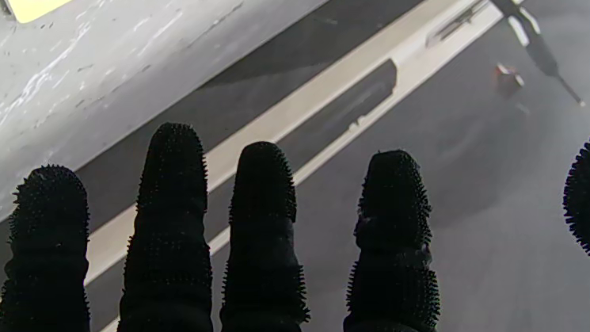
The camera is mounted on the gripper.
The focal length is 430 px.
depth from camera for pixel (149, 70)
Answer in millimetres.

363 millimetres

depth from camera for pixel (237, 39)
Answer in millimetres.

474 millimetres

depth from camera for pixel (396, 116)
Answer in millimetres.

640 millimetres

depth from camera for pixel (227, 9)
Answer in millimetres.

372 millimetres

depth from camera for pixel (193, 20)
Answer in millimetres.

340 millimetres

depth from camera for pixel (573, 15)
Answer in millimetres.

827 millimetres

